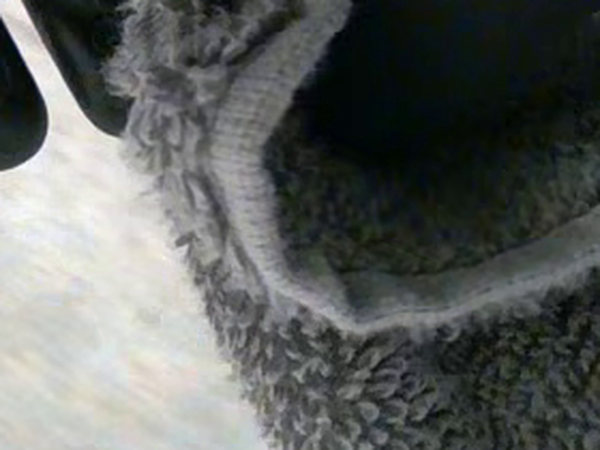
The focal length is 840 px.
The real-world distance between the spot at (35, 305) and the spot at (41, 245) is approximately 49 mm.
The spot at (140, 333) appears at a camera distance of 661 mm.
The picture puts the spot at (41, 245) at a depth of 673 mm.
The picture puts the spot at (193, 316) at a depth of 665 mm.
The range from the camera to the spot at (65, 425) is 641 mm.
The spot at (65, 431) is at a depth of 640 mm.
